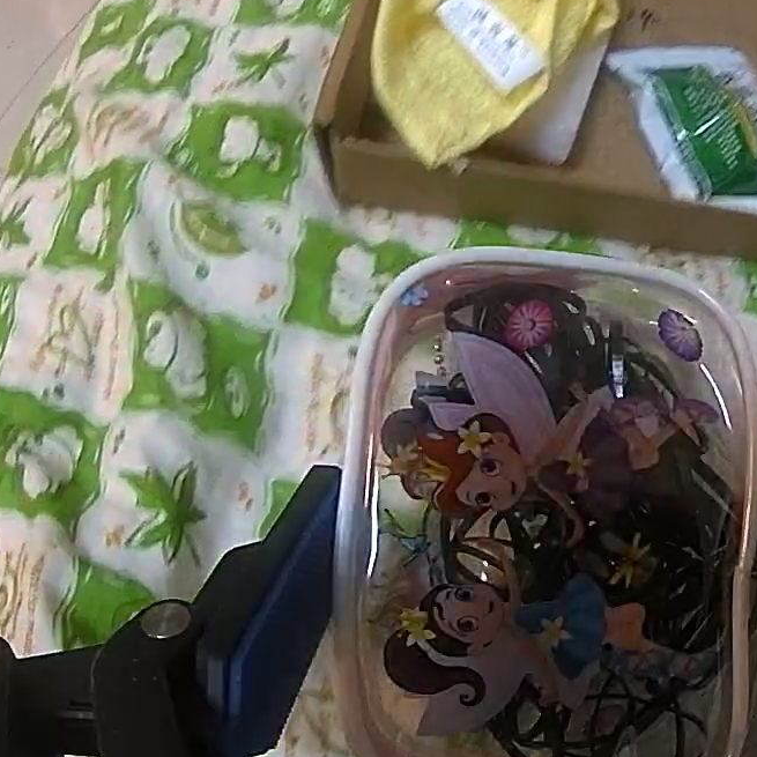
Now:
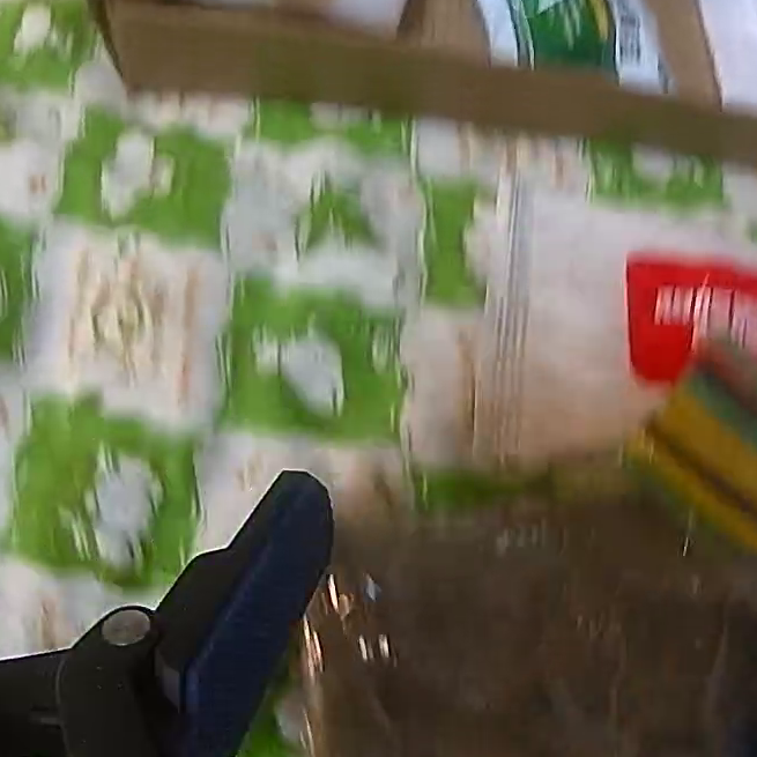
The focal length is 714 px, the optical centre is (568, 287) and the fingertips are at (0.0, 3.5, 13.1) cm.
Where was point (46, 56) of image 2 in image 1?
[256, 166]
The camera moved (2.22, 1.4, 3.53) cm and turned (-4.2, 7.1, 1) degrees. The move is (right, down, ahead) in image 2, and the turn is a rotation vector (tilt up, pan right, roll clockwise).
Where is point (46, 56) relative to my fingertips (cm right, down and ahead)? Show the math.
Match in image 1: (256, 166)
Lens distortion: too large to triangulate
Depth by eye ≈ 14.7 cm
Right of the camera ≈ -14.1 cm
Down from the camera ≈ -6.3 cm
From the fingertips = (right, down, depth) − fingertips = (-14.1, -6.3, 14.7) − (0.0, 3.5, 13.1) = (-14.1, -9.8, 1.6) cm
Is that point where the fingertips would close? no
